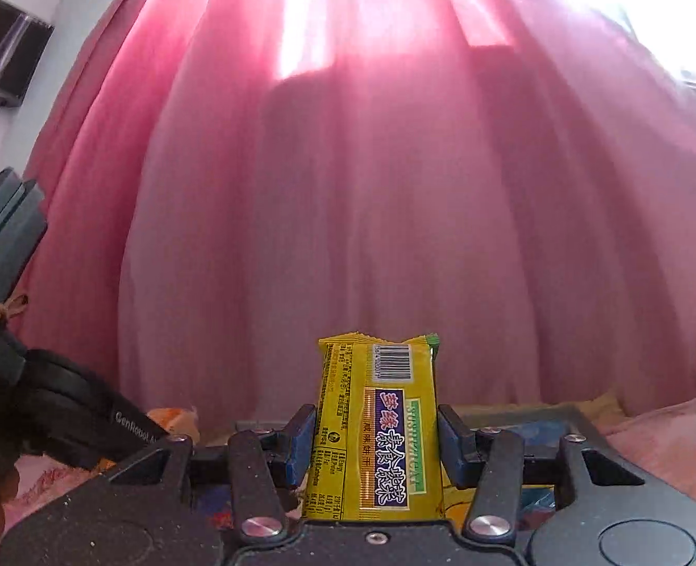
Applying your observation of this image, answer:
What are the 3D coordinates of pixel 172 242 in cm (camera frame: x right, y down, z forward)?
(-23.2, -5.6, 47.6)

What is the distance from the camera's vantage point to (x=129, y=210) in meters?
0.519

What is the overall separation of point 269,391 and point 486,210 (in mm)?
376

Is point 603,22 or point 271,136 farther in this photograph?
point 271,136

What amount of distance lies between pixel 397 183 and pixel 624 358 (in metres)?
0.351

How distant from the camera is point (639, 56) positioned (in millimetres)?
262

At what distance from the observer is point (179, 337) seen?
0.489 m

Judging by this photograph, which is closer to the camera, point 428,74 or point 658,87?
point 658,87

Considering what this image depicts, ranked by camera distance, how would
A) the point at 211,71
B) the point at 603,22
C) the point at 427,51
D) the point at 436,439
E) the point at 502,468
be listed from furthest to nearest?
the point at 211,71, the point at 427,51, the point at 603,22, the point at 436,439, the point at 502,468

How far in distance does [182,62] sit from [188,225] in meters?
0.244

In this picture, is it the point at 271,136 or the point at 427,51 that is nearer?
the point at 427,51

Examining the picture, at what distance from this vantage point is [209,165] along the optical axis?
1.632ft

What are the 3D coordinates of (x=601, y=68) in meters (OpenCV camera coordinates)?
(0.240, -0.220, 0.279)

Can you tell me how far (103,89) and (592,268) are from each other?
0.704 m

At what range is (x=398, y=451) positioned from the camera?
0.385 feet

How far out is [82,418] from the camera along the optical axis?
111mm

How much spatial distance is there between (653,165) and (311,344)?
454mm

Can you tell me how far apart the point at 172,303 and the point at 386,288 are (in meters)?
0.282

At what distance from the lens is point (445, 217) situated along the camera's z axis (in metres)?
0.437

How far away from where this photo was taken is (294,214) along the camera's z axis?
530 mm

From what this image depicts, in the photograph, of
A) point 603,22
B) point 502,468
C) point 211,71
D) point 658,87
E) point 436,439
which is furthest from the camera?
point 211,71

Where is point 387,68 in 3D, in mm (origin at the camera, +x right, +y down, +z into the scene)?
(45, -280, 449)

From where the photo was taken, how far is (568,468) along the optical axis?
6.7 centimetres
